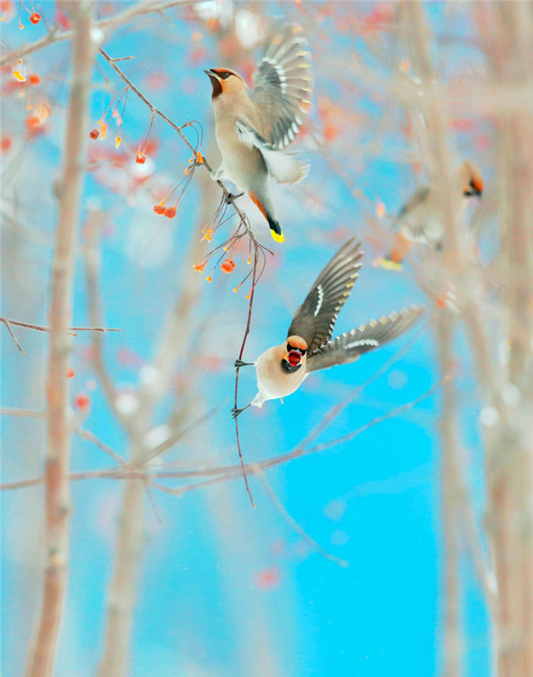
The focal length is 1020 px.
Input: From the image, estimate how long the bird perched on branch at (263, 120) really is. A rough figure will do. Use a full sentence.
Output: In the real world, the longest dimension of the bird perched on branch at (263, 120) is about 19 centimeters.
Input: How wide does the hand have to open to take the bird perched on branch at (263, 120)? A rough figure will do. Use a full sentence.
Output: A grasp on the bird perched on branch at (263, 120) requires a jaw opening of about 8 centimeters.
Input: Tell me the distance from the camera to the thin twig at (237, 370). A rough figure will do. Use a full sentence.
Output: Seen from the camera, the thin twig at (237, 370) lies at a depth of 89 centimeters.
